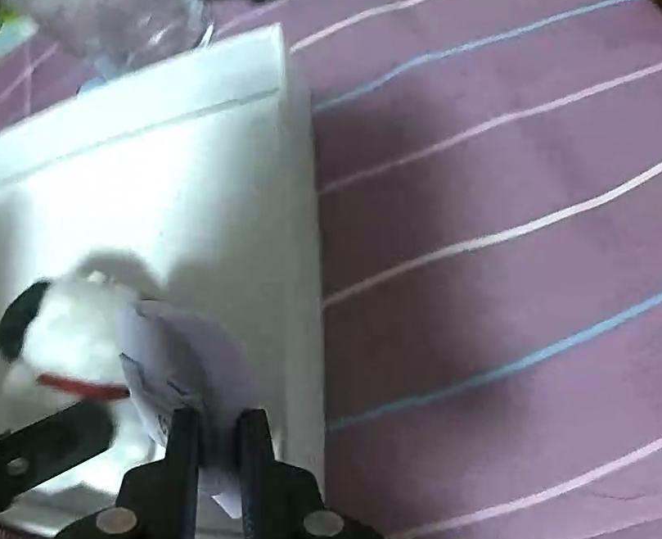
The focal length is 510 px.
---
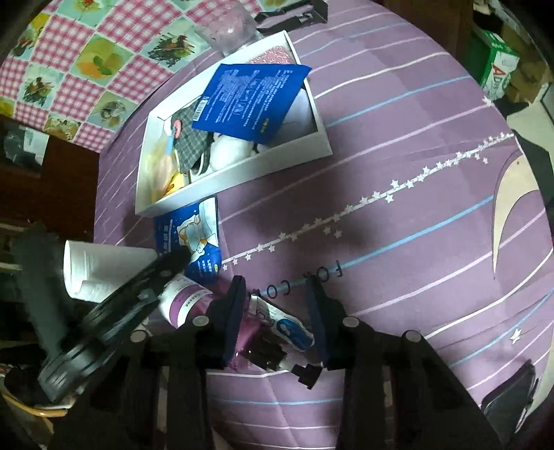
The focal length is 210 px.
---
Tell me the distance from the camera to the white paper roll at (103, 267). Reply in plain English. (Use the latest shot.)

Depth: 7.7 inches.

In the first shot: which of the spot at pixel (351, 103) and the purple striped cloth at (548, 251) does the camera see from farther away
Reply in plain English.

The spot at pixel (351, 103) sits farther back.

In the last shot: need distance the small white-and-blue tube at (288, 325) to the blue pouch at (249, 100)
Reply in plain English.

About 8.5 inches apart.

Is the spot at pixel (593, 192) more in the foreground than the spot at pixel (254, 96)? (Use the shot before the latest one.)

yes

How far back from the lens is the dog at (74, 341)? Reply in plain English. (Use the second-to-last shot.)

The camera is 6.3 inches from the dog at (74, 341).

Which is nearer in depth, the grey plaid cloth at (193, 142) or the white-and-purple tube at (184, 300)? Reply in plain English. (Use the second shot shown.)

The white-and-purple tube is the nearer one.

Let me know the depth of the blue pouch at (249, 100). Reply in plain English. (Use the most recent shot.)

Depth: 7.1 inches.

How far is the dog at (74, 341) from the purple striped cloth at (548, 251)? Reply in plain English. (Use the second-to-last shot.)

I get 6.8 inches.

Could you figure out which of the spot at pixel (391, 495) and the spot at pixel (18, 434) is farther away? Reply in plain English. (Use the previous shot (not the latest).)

I'd go with the spot at pixel (391, 495).

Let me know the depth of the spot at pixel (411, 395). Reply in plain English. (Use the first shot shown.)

Around 6.5 inches.

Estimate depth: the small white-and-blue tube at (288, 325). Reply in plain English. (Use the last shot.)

Around 7.1 inches.

